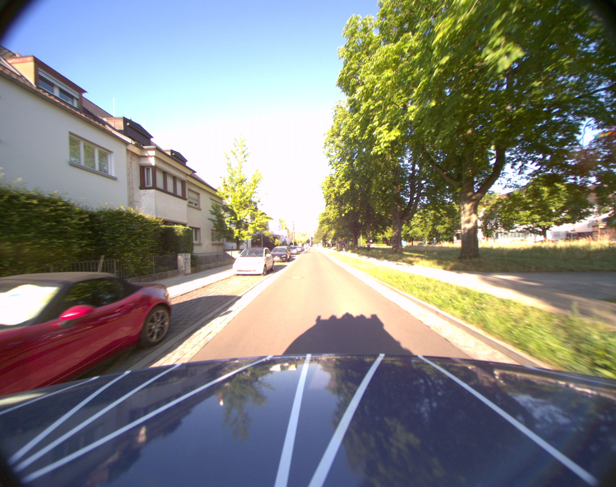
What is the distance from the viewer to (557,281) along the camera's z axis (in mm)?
7054

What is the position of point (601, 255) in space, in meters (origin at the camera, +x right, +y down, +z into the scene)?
(14.28, 0.46, 10.58)

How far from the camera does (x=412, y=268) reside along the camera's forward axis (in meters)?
12.3

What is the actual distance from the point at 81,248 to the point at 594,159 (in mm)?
21191

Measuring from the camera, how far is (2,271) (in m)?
4.83

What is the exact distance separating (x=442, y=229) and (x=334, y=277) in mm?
51086

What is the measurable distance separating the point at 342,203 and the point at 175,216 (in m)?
19.7

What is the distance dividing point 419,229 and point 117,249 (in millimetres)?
68350

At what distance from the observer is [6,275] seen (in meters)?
4.88

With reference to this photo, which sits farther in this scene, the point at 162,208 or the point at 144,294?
the point at 162,208

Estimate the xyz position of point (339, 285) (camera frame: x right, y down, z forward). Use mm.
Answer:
(1170, 1545, 8419)

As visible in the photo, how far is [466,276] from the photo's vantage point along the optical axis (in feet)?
29.9

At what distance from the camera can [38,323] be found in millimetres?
2164

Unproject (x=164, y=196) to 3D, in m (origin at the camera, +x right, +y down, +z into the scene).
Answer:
(-8.81, -2.98, 13.14)

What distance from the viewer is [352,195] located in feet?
88.7

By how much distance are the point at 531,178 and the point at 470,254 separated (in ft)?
16.4

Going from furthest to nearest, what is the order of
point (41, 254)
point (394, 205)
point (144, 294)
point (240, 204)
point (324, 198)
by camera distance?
point (324, 198) → point (240, 204) → point (394, 205) → point (41, 254) → point (144, 294)

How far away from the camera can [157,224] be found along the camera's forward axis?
10.4 m

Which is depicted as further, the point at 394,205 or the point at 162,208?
the point at 394,205

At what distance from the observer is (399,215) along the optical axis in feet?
70.7

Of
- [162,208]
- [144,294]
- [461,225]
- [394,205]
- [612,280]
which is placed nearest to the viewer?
[144,294]

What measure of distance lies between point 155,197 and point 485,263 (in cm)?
1772

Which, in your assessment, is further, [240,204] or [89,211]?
[240,204]
